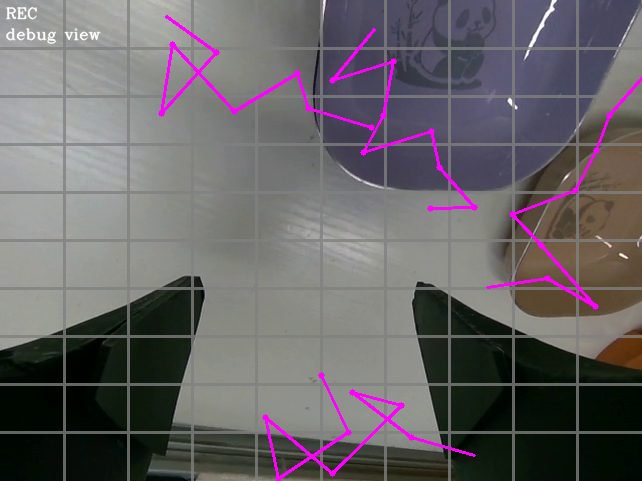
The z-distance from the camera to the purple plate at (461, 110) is 22cm.
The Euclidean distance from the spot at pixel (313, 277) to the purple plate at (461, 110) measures 14cm.
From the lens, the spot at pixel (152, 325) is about 11cm away.
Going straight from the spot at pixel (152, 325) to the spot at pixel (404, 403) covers 33cm.
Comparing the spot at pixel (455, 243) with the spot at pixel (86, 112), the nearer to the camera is the spot at pixel (86, 112).
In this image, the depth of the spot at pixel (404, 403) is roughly 39cm.
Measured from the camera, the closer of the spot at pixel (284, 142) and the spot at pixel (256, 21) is the spot at pixel (256, 21).
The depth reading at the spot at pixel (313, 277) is 27cm.
